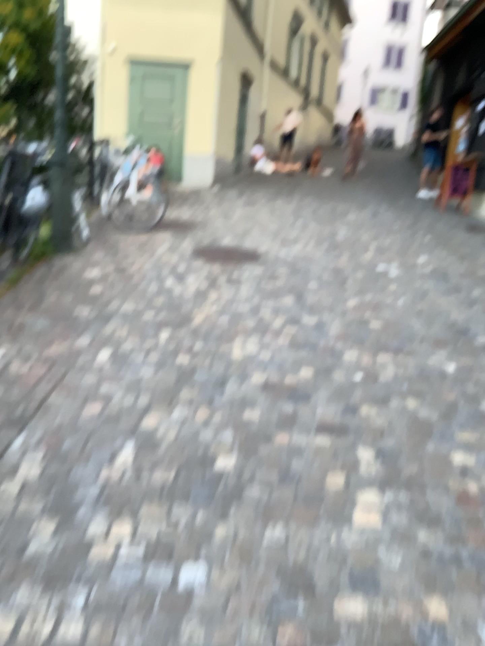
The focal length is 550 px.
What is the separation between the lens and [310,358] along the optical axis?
11.3ft

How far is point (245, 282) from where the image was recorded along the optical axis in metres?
4.96

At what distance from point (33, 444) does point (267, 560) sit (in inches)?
45.4

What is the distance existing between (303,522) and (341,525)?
14 centimetres

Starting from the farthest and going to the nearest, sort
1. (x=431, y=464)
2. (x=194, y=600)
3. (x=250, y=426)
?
(x=250, y=426) → (x=431, y=464) → (x=194, y=600)

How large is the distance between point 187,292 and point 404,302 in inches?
74.4

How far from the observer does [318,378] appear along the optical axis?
3160 mm

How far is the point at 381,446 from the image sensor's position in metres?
2.49

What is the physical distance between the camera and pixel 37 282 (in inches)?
178

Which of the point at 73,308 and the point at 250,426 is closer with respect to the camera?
the point at 250,426

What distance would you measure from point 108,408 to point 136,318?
1.31m

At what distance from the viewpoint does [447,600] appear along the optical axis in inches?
65.4

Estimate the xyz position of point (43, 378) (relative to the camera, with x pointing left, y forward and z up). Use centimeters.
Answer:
(107, 293, -34)

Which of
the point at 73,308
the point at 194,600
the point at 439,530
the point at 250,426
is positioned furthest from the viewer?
the point at 73,308

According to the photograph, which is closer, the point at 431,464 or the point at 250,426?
the point at 431,464

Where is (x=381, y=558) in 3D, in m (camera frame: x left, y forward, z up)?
(-0.46, 1.82, -0.80)

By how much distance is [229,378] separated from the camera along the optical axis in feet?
10.1

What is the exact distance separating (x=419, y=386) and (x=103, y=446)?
1.81 meters

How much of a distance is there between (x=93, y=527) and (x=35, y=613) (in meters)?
0.37

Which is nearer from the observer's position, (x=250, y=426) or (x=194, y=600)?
(x=194, y=600)

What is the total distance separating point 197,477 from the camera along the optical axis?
7.19 feet

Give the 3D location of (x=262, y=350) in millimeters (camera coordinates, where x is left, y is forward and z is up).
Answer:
(-135, 3494, -223)

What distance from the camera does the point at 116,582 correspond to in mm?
1648
